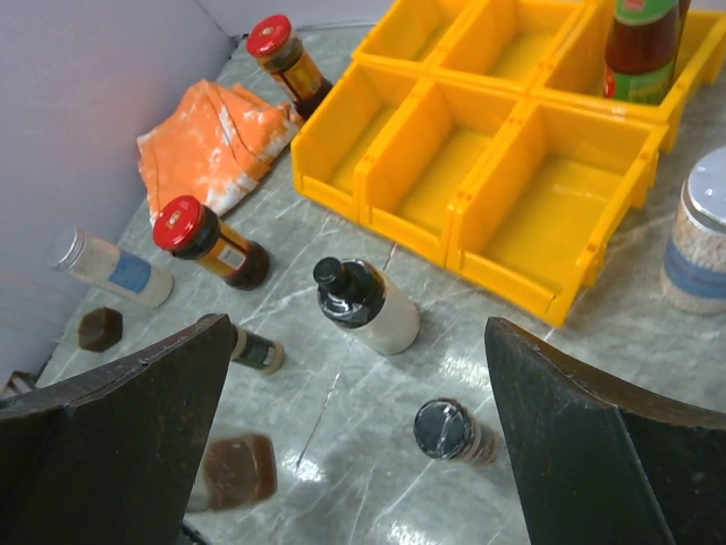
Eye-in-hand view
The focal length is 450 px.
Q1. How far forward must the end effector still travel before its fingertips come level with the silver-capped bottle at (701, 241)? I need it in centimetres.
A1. 11.0 centimetres

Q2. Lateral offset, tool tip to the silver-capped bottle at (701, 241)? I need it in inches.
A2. right by 8.2 inches

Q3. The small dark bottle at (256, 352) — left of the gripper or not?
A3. yes

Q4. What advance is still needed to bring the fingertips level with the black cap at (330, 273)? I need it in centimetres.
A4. 14.1 centimetres

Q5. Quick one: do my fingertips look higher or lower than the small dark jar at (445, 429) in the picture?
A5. higher

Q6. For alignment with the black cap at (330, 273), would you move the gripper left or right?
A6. left

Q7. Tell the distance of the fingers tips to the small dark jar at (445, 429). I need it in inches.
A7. 7.3 inches

